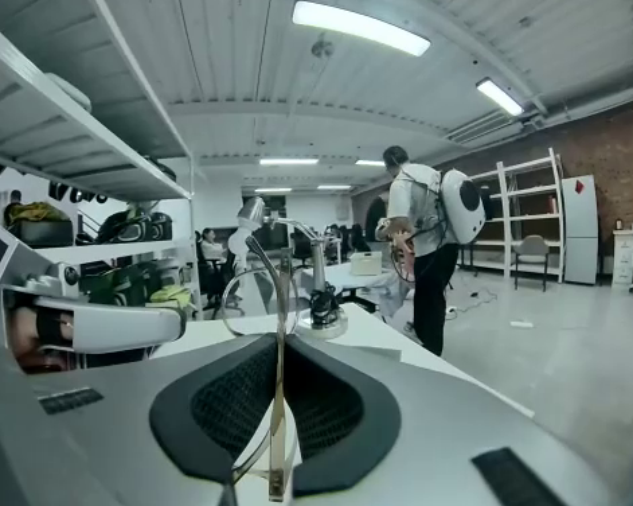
The distance between the lens and the spot at pixel 187,128 is 8.0 feet.
The distance between the lens and the spot at pixel 338,150 is 13.8 feet.
The distance between the lens and the spot at pixel 289,163 is 12.5 feet.
The distance between the lens and the spot at pixel 321,291 is 1.7 feet.
The distance between the lens and the spot at pixel 217,115 is 6.9 feet.
The distance between the lens and the spot at pixel 339,181 is 15.3 feet.
